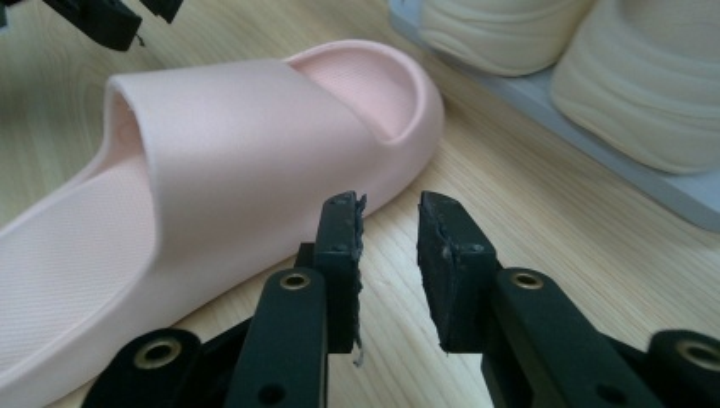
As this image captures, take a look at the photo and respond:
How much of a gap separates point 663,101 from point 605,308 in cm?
8.3

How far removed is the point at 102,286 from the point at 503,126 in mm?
210

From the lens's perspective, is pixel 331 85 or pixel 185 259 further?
pixel 331 85

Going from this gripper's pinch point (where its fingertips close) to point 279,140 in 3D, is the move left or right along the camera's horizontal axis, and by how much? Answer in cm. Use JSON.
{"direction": "left", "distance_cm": 3.9}

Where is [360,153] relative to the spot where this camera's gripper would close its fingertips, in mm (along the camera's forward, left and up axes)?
(39, 8, 27)

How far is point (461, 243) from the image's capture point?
77mm

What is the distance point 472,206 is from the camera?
18.1 centimetres

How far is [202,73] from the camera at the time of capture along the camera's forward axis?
15.3cm

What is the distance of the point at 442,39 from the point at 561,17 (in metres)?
0.056

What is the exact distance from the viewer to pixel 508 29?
17.4 cm

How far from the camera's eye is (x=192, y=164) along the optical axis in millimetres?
126

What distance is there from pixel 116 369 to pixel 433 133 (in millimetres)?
149

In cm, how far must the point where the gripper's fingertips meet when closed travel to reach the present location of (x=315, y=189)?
4.9

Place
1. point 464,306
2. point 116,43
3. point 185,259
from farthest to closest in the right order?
point 116,43, point 185,259, point 464,306

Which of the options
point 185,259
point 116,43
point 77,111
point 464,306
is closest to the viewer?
point 464,306

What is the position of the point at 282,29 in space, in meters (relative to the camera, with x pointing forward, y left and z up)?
(0.273, 0.057, 0.129)

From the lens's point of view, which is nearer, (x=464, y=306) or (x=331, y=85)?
(x=464, y=306)

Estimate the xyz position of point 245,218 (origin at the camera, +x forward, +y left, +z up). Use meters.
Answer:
(0.145, 0.045, -0.006)

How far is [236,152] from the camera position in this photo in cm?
13.2

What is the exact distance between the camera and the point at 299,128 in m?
0.140

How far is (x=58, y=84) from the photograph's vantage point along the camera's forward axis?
0.274 metres

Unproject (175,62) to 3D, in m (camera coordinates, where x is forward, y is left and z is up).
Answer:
(0.270, 0.135, 0.104)

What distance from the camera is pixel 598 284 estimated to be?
15.5 cm

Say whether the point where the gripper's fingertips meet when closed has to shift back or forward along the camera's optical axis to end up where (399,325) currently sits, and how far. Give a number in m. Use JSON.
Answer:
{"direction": "forward", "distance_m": 0.044}

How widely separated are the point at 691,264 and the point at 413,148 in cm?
12.6

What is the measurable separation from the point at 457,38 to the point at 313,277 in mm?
163
